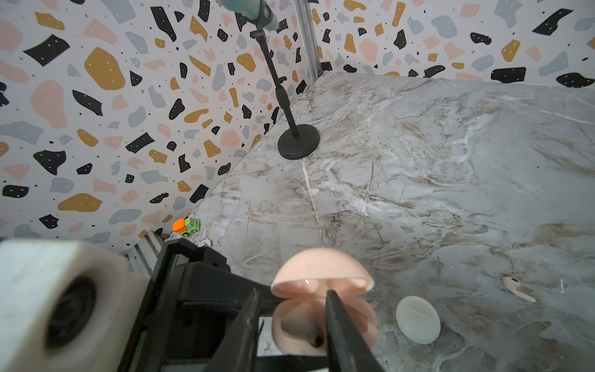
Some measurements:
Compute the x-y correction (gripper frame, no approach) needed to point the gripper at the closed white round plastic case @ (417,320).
right: 160 millimetres and down: 175 millimetres

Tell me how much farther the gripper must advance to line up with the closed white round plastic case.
about 100 millimetres

